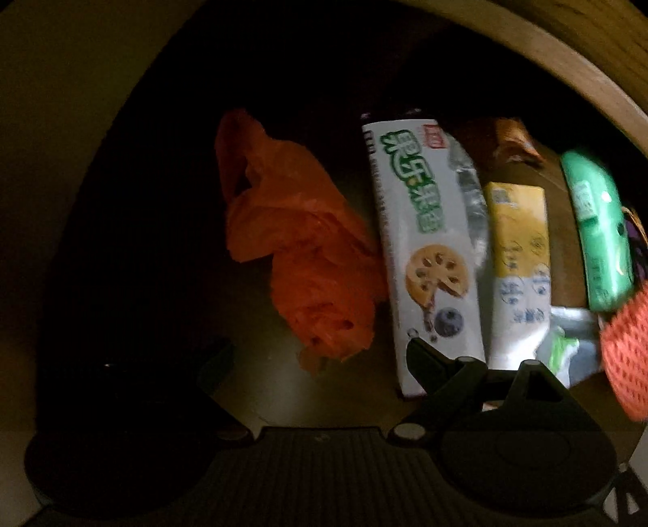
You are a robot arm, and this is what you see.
Q1. How far apart are pixel (521, 123) and the yellow-and-white bottle at pixel (518, 267) in real space, point to point (inches)? Roughly is fine.
A1. 5 inches

Q2. need distance pixel (422, 366) to pixel (429, 137)
Report lengths in inches. Roughly is fine.
A2. 5 inches

Q3. Which has the larger depth value, the yellow-and-white bottle at pixel (518, 267) or pixel (422, 366)?
A3. the yellow-and-white bottle at pixel (518, 267)

Q4. Distance of the white snack box at pixel (425, 250) from the lens (inches)? Roughly is fine.
A4. 6 inches

Q5. Guess how far the orange plastic bag at pixel (299, 247) is from the lens. Report lengths in inches. Roughly is fine.
A5. 7 inches

Q6. How far off is pixel (541, 148) from the orange plastic bag at pixel (299, 247) (inches)? Roughly is fine.
A6. 9 inches

Q7. How far off is pixel (532, 173) from whoever took this picture (inches)? Roughly is fine.
A7. 8 inches

